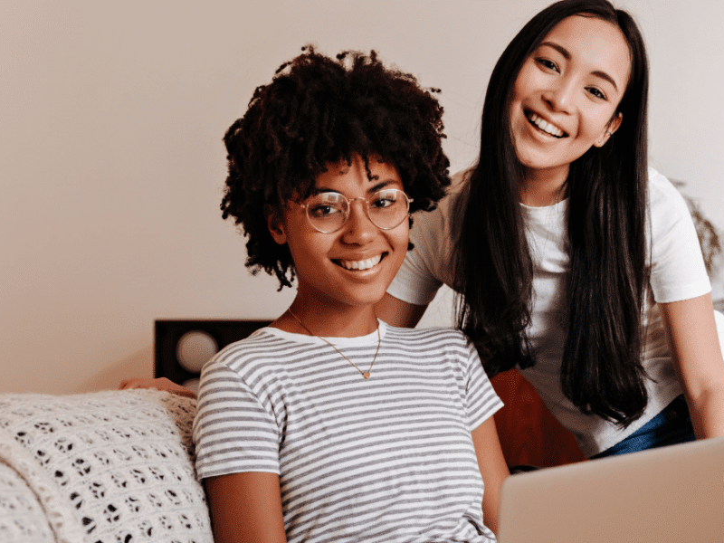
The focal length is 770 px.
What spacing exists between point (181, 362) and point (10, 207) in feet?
4.18

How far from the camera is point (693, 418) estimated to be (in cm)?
117

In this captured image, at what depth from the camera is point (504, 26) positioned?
2712 millimetres

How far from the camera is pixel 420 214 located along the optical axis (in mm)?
1286

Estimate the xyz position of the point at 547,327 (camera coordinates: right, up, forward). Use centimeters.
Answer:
(31, -9, 124)

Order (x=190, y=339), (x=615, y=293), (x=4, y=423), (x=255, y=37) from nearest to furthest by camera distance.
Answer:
(x=4, y=423), (x=615, y=293), (x=190, y=339), (x=255, y=37)

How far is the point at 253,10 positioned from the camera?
292 cm

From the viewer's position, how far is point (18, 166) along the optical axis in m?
3.20

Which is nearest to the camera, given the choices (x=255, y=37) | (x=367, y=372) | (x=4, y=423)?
(x=4, y=423)

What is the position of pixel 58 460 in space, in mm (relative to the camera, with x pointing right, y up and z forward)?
(-261, -163, 685)

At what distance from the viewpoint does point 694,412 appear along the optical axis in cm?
116

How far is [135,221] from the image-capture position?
303 centimetres

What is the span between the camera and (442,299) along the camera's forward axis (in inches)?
104

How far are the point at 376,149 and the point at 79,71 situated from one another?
2.57 metres

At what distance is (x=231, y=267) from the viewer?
2906 mm

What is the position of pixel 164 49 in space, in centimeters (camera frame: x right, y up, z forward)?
(-75, 85, 300)

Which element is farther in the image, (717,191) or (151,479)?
(717,191)

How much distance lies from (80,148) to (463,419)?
2572 millimetres

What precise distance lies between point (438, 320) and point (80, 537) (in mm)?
2101

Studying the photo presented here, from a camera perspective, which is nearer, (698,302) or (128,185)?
(698,302)

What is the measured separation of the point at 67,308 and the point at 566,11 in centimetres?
254

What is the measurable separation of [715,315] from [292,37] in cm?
202

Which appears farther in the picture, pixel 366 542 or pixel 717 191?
pixel 717 191
